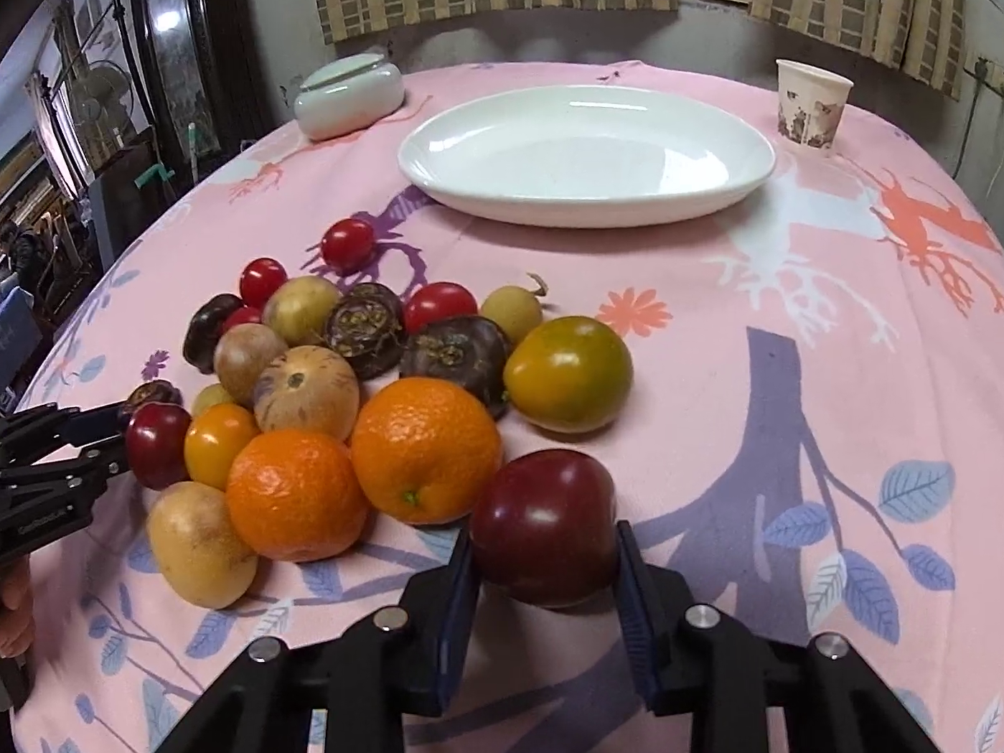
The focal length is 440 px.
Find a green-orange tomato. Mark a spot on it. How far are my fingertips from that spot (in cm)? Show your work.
Where the fingertips would meet: at (552, 545), depth ≈ 12.9 cm
Green-orange tomato: at (569, 373), depth ≈ 13.1 cm
Forward = object depth - fingertip depth = 13.1 - 12.9 = 0.2 cm
Right of the fingertips ≈ 0.5 cm
Down from the fingertips ≈ -5.2 cm
Straight-line distance = sqrt(forward^2 + right^2 + down^2) = sqrt(0.2^2 + 0.5^2 + (-5.2)^2) = 5.2 cm
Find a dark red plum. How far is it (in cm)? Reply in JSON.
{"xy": [544, 525], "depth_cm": 9.5}
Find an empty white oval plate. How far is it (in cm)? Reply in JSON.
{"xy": [587, 156], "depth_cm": 27.5}
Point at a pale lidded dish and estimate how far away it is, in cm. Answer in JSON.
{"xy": [349, 95], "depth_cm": 35.2}
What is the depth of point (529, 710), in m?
0.105
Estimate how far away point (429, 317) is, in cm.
16.6
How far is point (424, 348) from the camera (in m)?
0.150
